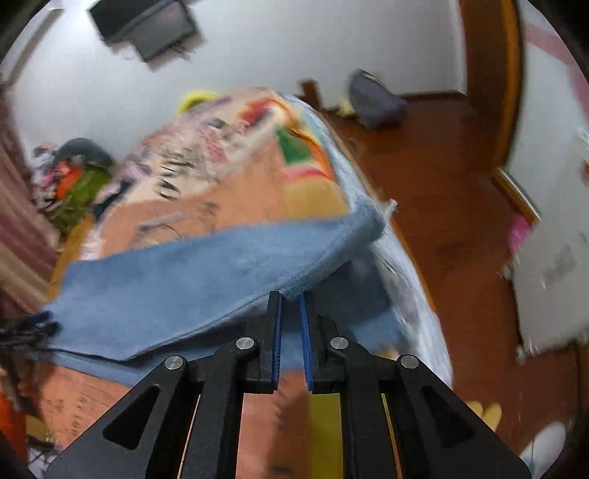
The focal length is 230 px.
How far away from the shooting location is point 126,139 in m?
1.309

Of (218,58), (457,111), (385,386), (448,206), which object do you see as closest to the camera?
(385,386)

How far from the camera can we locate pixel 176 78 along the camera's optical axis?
3.550ft

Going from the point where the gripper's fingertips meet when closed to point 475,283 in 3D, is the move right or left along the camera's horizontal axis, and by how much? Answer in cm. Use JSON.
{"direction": "right", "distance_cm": 70.5}

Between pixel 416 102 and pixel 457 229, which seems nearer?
pixel 457 229

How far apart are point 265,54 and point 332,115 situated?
0.693m

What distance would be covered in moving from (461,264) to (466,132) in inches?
43.52

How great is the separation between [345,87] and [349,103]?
0.451 feet

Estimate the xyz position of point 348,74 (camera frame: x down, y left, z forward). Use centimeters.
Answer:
(-120.5, -43.4, 124.4)

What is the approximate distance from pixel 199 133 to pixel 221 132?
0.104 meters

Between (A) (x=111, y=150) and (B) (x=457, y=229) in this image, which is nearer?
(B) (x=457, y=229)

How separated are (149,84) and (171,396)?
5.788ft

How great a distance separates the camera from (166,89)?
112.0 centimetres

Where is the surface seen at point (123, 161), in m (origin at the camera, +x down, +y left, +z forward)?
(-0.695, 1.361, 1.440)

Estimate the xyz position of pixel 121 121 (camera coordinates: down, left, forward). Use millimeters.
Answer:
(-930, 1246, 1178)

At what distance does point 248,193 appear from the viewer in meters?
0.372

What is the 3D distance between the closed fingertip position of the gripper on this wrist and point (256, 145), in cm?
40.8

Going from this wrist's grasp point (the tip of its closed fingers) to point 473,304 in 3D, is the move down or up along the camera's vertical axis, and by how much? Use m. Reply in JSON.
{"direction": "down", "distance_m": 0.178}

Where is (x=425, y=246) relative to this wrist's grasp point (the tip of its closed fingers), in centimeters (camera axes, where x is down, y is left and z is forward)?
(-2.9, -54.5, 65.1)

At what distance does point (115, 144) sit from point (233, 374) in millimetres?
2024

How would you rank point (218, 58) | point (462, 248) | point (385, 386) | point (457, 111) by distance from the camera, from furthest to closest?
point (457, 111) → point (218, 58) → point (462, 248) → point (385, 386)

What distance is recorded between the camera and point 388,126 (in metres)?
1.264

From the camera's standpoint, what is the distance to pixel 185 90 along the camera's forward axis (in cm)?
116.9

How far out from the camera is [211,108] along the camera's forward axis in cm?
70.0

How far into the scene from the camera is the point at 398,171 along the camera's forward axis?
40.47 inches

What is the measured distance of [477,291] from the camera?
608 millimetres
